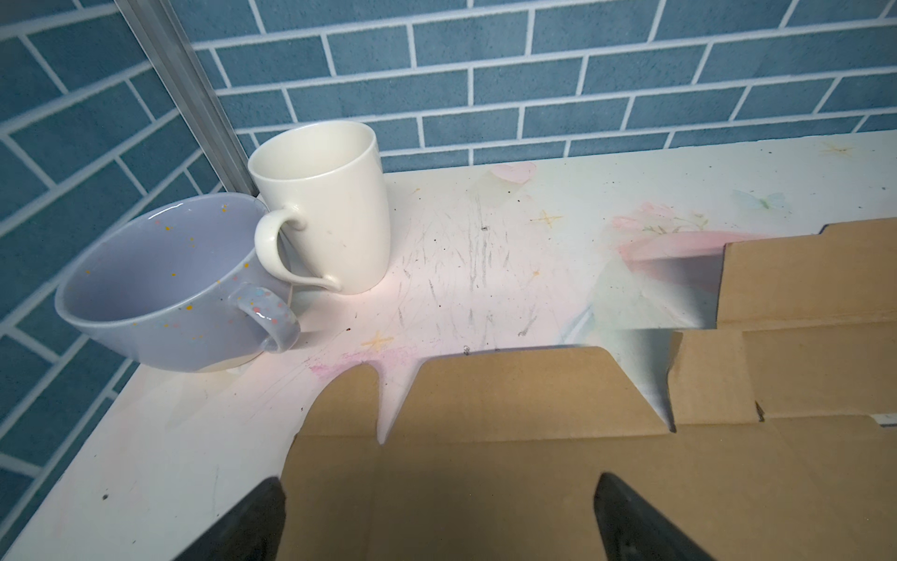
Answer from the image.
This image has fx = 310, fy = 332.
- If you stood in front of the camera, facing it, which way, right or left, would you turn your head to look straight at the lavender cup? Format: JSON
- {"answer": "right"}
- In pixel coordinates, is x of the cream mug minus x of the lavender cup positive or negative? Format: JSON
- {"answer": "positive"}
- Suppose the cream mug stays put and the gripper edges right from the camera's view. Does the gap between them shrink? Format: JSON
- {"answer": "no"}
